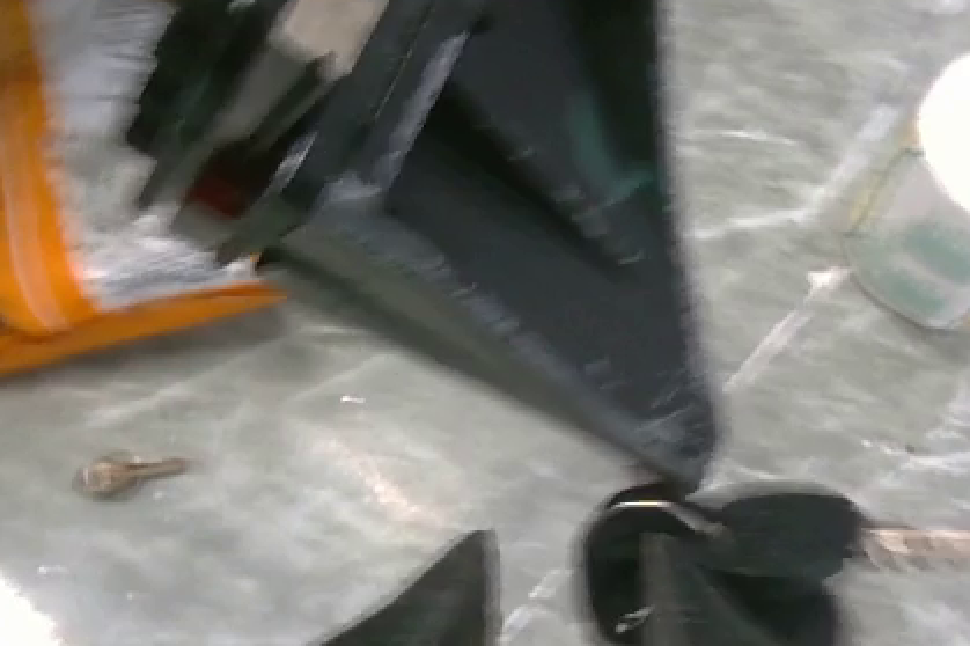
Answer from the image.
Question: To move the orange bag seen at [19, 255] toward the frame edge it is already nearest, should the wrist yaw right or left?
Answer: right

Question: Should a centred tool travel away from or towards the right side of the frame to grab the orange bag seen at [19, 255]?
Answer: away from

